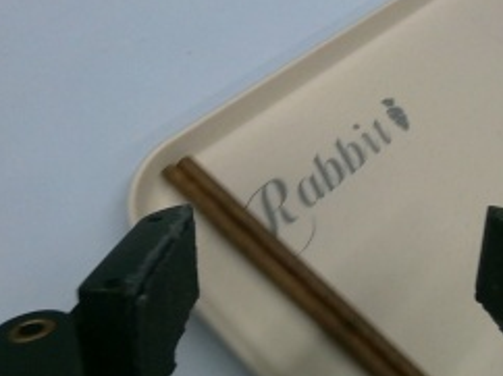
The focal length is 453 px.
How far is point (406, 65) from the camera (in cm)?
23.4
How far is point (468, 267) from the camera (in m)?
0.18
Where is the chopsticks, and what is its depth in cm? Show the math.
Pixel: (316, 297)
Endpoints: (323, 328), (346, 304)
Apparent size = √((346 − 323)² + (328 − 304)²) = 33 px
Actual size ≈ 1.2 cm
Depth = focal length × actual size / apparent size = 453 × 1.2 / 33 = 16.5 cm
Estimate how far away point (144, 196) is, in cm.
17.7
